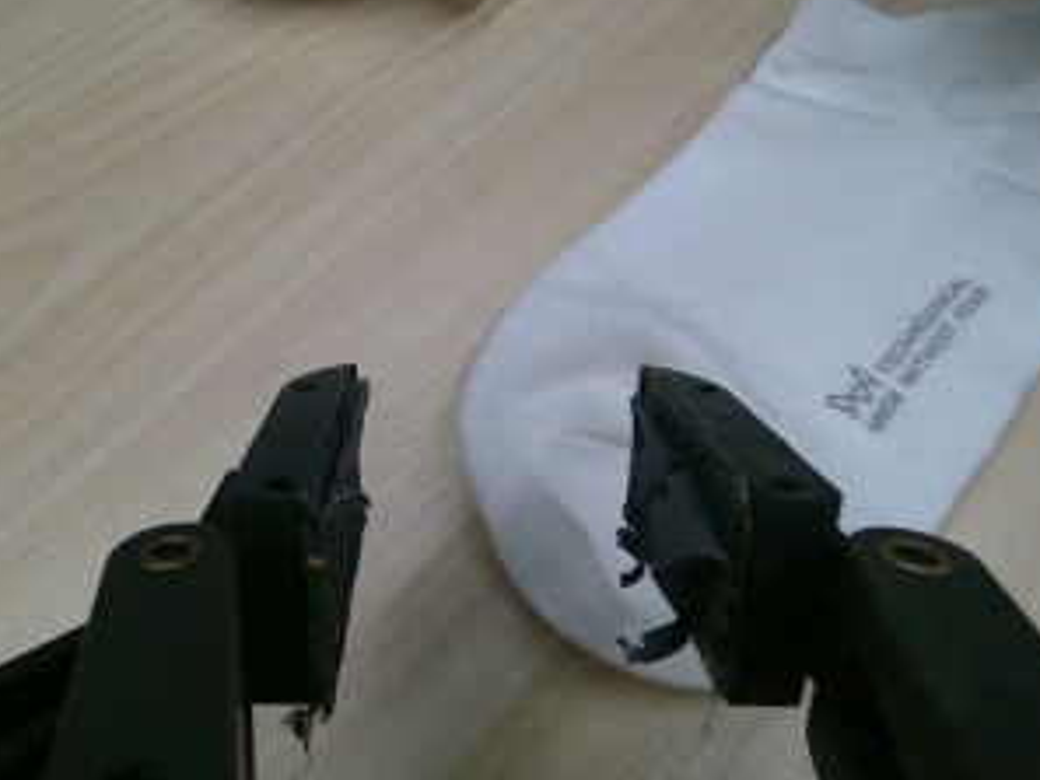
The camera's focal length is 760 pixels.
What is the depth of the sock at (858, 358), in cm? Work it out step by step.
True size ≈ 8.3 cm
Opposite edges: (663, 169), (974, 471)
Size in pixels = √((974 − 663)² + (471 − 169)²) = 434 px
Distance = focal length × true size ÷ size in pixels = 760 × 8.3 ÷ 434 = 14.5 cm
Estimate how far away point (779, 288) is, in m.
0.149
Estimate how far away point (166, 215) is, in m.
0.169
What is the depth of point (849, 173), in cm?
16.3
